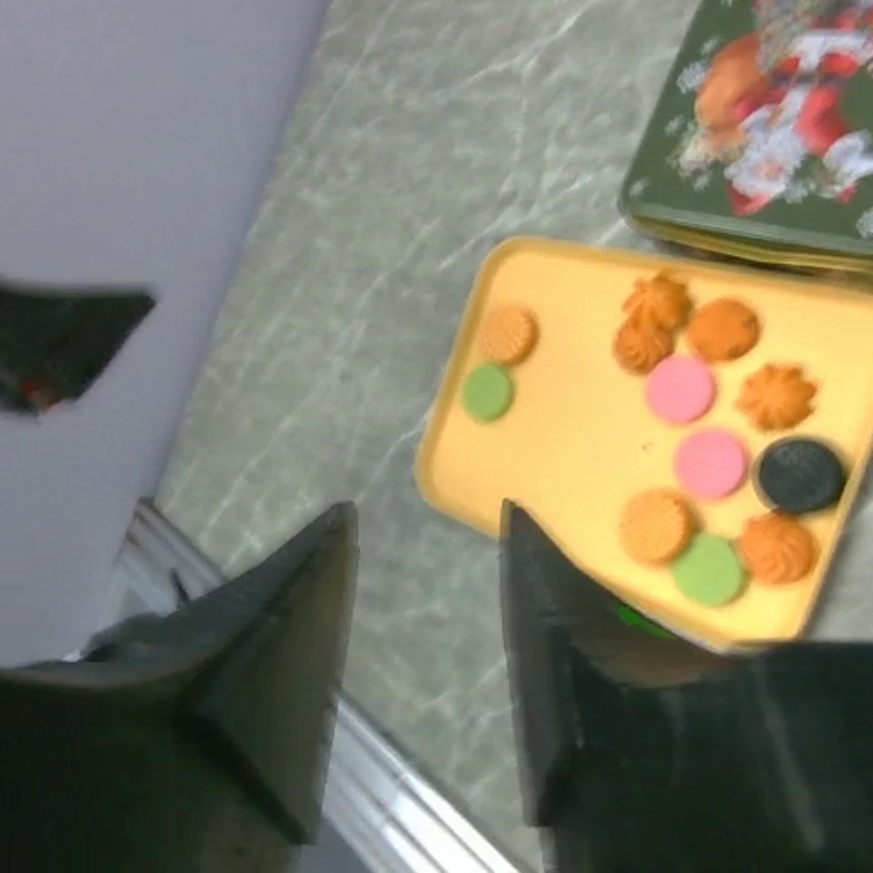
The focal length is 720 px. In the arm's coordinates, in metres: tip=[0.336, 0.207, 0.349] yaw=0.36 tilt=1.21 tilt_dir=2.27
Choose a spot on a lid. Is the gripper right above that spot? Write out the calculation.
Lid: pixel (813, 126)
Spot straight below the gripper: (844, 559)
Error right in the image ≈ 0.023 m (measured in the arm's xy plane; from this camera angle, the point appears left of the landing spot)
Error up in the image ≈ 0.224 m
Image right, in the arm's axes = (cos(yaw), sin(yaw)) = (cos(0.36), sin(0.36)) = (0.936, 0.352)
Image up, in the arm's axes = (-sin(yaw), cos(yaw)) = (-0.352, 0.936)
Move = error right × image right + error up × image up = 0.023 × (0.936, 0.352) + 0.224 × (-0.352, 0.936) = (-0.057, 0.218) m
Target = tip + move = (0.336, 0.207) + (-0.057, 0.218) = (0.279, 0.425) m
Length of the move = √((-0.057)² + 0.218²) = 0.225 m
Lined up (within 0.02 m)? 0.225 ≥ 0.02, so no
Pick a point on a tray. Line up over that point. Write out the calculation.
Tray: pixel (579, 444)
Spot straight below the gripper: (844, 559)
Error right in the image ≈ -0.160 m
Error up in the image ≈ 0.083 m
Image right, in the arm's axes = (cos(yaw), sin(yaw)) = (cos(0.36), sin(0.36)) = (0.936, 0.352)
Image up, in the arm's axes = (-sin(yaw), cos(yaw)) = (-0.352, 0.936)
Move = error right × image right + error up × image up = -0.160 × (0.936, 0.352) + 0.083 × (-0.352, 0.936) = (-0.179, 0.021) m
Target = tip + move = (0.336, 0.207) + (-0.179, 0.021) = (0.157, 0.228) m
Length of the move = √((-0.179)² + 0.021²) = 0.180 m
Lined up before moving (within 0.02 m)? 0.180 ≥ 0.02, so no
